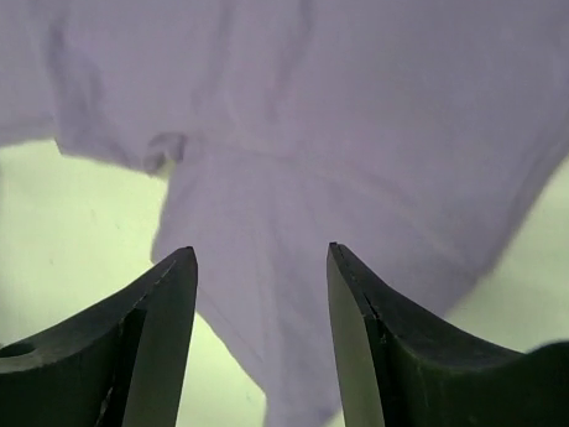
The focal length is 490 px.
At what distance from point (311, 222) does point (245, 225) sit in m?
0.052

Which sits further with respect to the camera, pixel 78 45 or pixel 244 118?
pixel 78 45

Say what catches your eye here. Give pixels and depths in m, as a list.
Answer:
- shirt [313, 78]: 0.270 m

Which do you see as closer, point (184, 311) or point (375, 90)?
point (184, 311)

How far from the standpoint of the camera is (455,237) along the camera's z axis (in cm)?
23.8

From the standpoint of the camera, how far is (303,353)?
30.8 cm

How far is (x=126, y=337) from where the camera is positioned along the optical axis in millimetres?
85

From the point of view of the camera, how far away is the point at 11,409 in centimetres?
4.9

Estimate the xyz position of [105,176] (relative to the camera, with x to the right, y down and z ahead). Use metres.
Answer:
(-0.151, -0.031, 0.408)

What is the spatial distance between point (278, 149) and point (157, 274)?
0.611 ft

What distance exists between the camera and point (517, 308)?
229 mm

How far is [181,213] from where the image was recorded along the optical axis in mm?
356

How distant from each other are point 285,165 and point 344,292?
7.24 inches

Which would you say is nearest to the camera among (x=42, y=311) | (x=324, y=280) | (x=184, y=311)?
(x=184, y=311)

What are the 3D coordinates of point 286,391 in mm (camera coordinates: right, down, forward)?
(1, 115, 320)

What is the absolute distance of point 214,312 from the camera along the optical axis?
350 mm

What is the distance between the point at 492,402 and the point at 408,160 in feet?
0.694

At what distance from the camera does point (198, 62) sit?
32.2 cm
